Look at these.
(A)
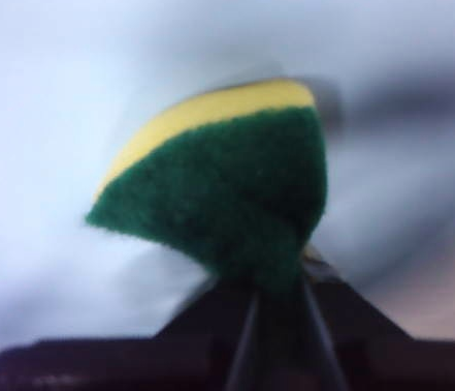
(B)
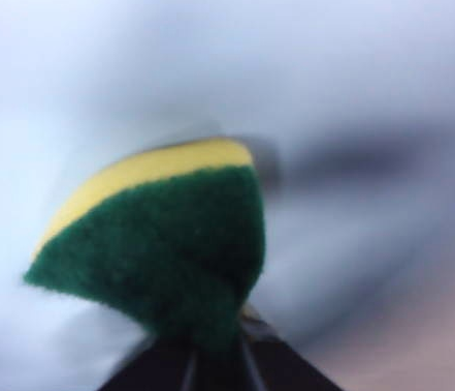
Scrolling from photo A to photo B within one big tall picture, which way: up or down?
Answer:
up
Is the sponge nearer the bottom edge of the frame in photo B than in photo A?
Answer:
yes
